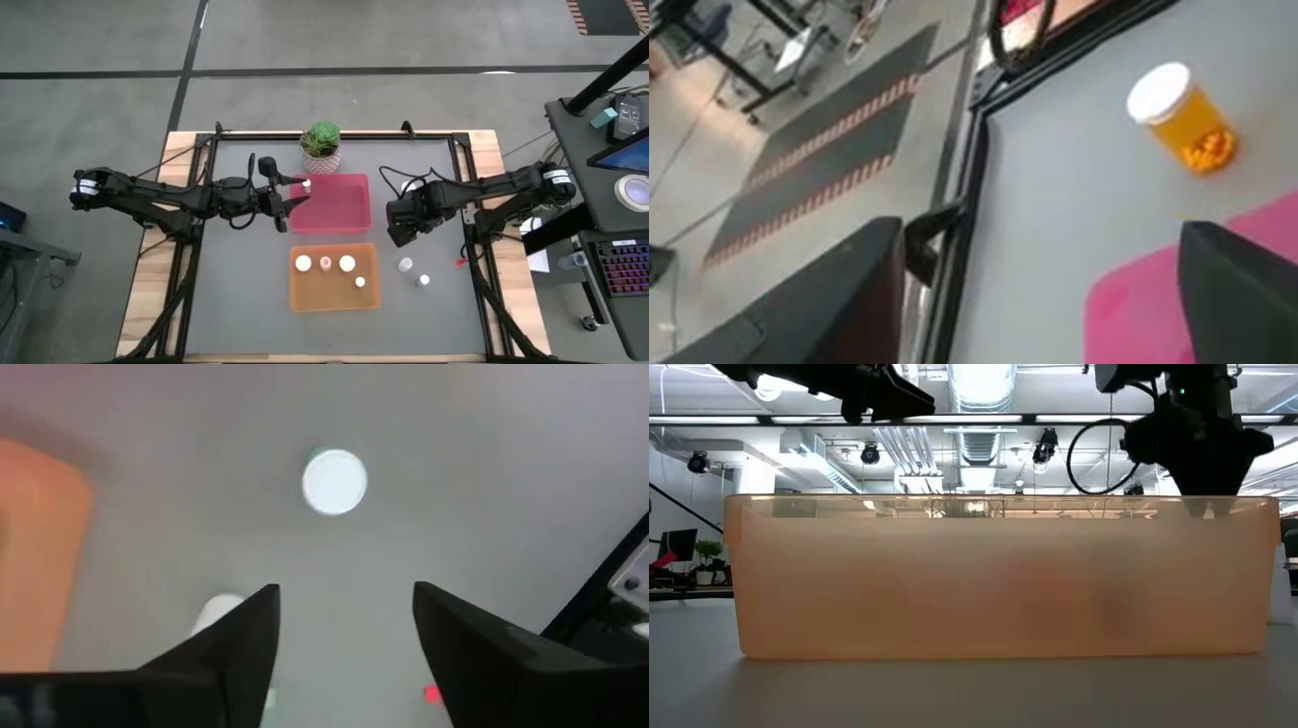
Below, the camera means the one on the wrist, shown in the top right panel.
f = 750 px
[request] I need the length of the orange bottle at x=1183, y=123.
a: 2.2 centimeters
b: 4.1 centimeters
c: 1.2 centimeters
d: 7.8 centimeters
[reply] d
[request] How wide is the orange bottle at x=1183, y=123 from the gripper's point of view?
a: 2.3 centimeters
b: 4.0 centimeters
[reply] b
[request] Say the depth of the orange bottle at x=1183, y=123.
a: 65.9 centimeters
b: 93.6 centimeters
c: 46.3 centimeters
[reply] c
